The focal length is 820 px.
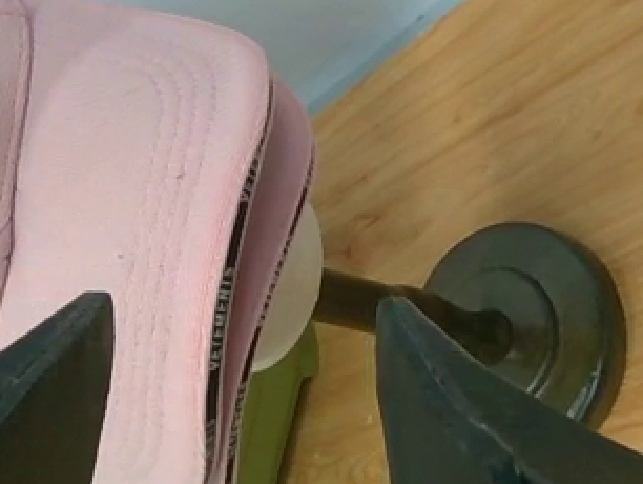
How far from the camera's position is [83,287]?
8.45 inches

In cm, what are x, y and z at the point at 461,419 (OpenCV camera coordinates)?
(1.5, 2.0, 9.2)

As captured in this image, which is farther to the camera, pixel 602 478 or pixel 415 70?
pixel 415 70

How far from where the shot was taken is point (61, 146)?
22.5 cm

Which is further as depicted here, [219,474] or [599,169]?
[599,169]

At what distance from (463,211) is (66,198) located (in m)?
0.416

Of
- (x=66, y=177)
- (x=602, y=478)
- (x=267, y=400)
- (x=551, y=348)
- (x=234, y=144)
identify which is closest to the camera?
(x=602, y=478)

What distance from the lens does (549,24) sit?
1.888ft

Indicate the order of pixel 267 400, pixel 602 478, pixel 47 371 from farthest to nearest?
pixel 267 400, pixel 47 371, pixel 602 478

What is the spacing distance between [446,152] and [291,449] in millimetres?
274

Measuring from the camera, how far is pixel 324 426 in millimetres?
658

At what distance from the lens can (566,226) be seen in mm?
527

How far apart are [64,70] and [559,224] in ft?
1.223

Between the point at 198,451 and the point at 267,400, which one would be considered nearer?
the point at 198,451

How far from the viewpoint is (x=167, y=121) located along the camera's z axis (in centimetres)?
21.3

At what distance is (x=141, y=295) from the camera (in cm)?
20.3

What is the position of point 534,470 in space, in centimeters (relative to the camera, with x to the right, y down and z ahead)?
(1.9, 2.0, 7.5)

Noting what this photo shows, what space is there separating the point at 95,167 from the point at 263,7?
49.5 cm

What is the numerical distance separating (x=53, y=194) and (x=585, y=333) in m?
0.344

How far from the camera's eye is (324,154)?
743mm

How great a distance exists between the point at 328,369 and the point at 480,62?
27.0cm

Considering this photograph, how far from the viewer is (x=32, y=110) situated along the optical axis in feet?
0.770

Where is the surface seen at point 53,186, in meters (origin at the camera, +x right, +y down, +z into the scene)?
(-0.074, -0.015, 0.222)
